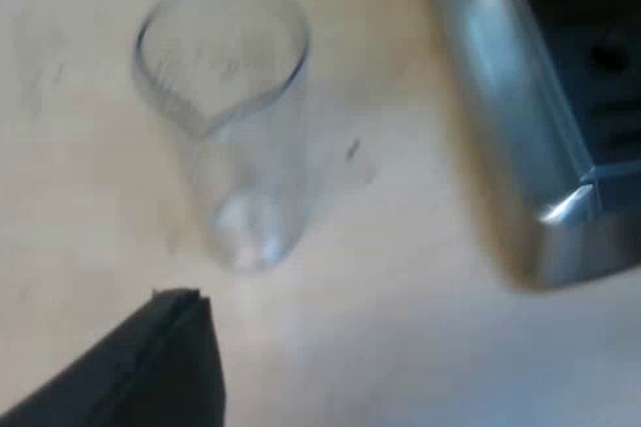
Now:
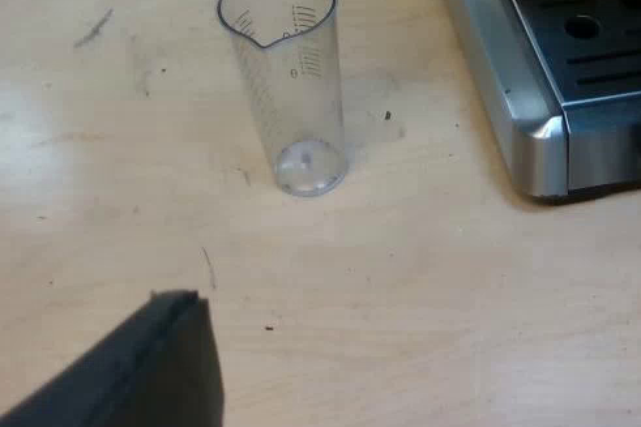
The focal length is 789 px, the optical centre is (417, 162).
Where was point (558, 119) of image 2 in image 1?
[580, 192]
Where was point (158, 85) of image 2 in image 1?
[50, 96]
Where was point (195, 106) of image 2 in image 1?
[101, 128]
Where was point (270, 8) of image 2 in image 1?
[208, 43]
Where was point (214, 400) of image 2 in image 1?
on the gripper
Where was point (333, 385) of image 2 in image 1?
out of view
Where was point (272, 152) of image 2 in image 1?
[209, 220]
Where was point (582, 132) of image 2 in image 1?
[613, 212]
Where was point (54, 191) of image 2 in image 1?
out of view
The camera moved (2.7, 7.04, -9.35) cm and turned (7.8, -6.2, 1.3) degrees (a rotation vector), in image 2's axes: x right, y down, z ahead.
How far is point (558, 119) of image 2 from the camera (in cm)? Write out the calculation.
Same point in image 1: (580, 192)
Lens distortion: small
Without the rotation = (580, 192) rotated by (-7.8, 6.2, -1.3) degrees = (677, 298)
Disparity in y = 298 - 119 = 179 px
Pixels from centre = 298 - 162 = 136 px
Depth = (focal length × move down - pixels from centre × move ahead) / disparity = (789 × 7.04 - 136 × (-9.35)) / 179 = (5554.56 - (-1271.6)) / 179 = 6826.16 / 179 = 38.1 cm
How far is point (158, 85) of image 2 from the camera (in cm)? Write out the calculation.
Same point in image 1: (50, 96)
Lens distortion: small
Without the rotation = (50, 96) rotated by (-7.8, 6.2, -1.3) degrees = (150, 211)
Disparity in y = 211 - 85 = 126 px
Pixels from centre = 211 - 162 = 49 px
Depth = (focal length × move down - pixels from centre × move ahead) / disparity = (789 × 7.04 - 49 × (-9.35)) / 126 = (5554.56 - (-458.15)) / 126 = 6012.71 / 126 = 47.7 cm
